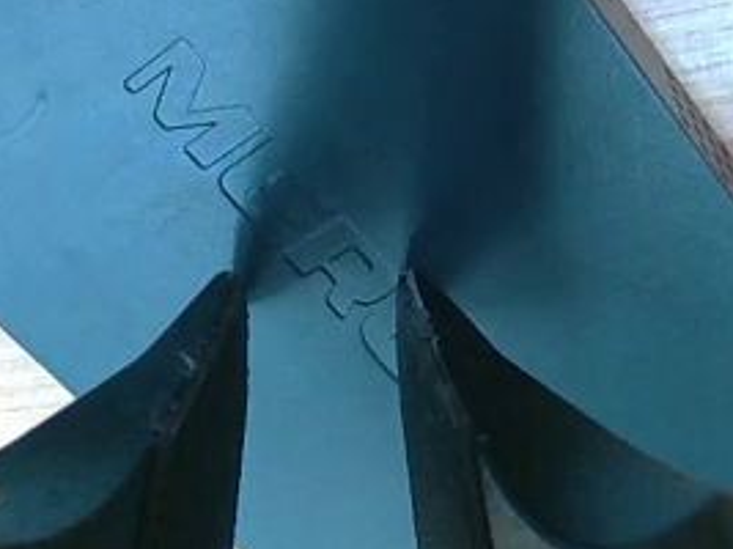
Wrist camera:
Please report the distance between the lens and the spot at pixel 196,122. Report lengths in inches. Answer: 5.5 in
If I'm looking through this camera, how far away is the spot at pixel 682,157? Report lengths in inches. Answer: 5.3 in
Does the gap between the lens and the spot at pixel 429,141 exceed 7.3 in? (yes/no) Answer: No
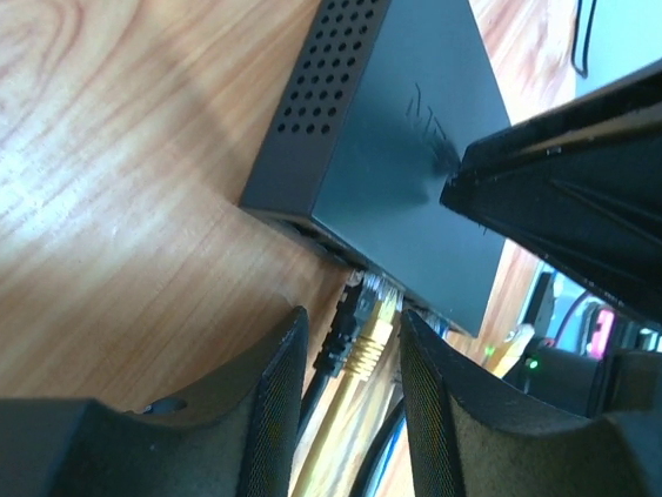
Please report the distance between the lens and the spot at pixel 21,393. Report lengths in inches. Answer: 3.5 in
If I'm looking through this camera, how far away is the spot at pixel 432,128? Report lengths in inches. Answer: 6.0 in
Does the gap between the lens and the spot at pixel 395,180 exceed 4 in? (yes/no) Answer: Yes
